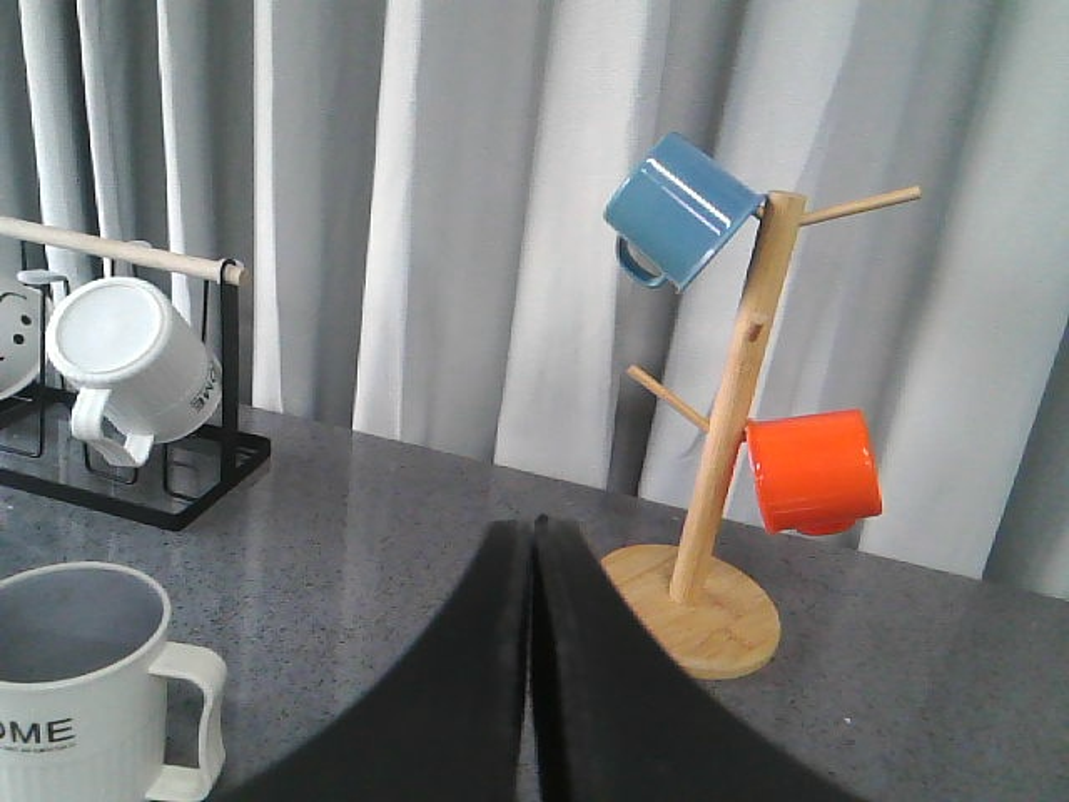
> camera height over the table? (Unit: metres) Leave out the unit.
0.347
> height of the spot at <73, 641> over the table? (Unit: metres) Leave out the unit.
0.065
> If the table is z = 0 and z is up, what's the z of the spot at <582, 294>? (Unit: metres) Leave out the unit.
0.164
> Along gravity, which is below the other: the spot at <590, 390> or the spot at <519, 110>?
spot at <590, 390>
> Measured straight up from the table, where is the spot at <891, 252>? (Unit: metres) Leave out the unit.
0.237
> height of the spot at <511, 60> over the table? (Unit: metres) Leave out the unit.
0.331
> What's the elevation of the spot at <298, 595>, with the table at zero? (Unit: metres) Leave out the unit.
0.000
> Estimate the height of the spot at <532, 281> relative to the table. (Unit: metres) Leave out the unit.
0.164
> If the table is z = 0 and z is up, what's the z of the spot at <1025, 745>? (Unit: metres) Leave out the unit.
0.000
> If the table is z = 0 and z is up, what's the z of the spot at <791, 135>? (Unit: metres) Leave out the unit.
0.310
